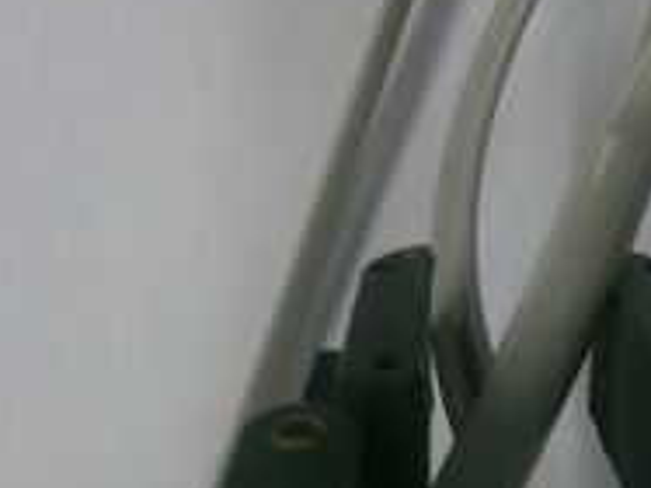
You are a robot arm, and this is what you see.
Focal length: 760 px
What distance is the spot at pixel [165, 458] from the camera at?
approximately 18.8 cm
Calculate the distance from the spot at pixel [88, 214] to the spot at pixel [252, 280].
approximately 6.5 cm
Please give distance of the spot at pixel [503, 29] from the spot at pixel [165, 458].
approximately 12.7 cm
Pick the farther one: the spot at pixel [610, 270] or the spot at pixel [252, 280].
the spot at pixel [252, 280]
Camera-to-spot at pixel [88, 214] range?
approximately 23.2 cm
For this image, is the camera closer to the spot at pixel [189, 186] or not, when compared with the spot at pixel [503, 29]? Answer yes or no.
no
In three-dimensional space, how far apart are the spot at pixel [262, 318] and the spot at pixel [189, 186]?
approximately 4.9 cm
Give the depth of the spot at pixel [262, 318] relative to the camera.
approximately 18.8 cm
